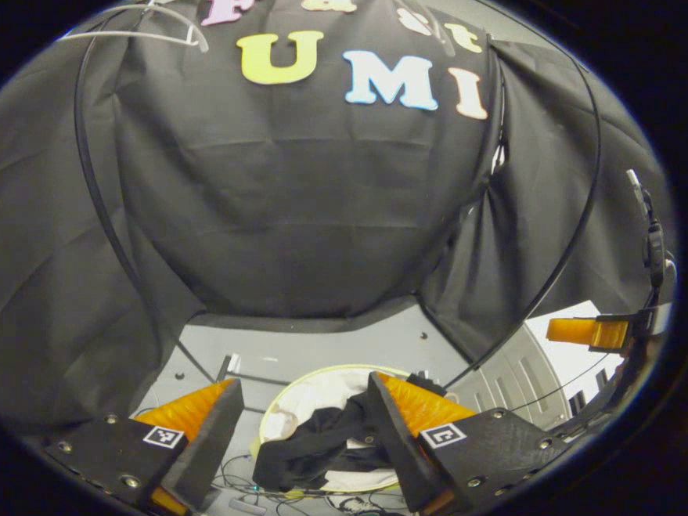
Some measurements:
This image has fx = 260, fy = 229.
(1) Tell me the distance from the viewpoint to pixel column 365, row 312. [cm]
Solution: 51.3 centimetres
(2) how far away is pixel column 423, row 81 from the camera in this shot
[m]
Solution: 0.233 metres
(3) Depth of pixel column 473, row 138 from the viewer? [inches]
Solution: 11.4 inches
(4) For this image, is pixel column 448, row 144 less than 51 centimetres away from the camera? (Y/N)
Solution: Y
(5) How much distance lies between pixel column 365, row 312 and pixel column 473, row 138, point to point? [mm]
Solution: 418 millimetres
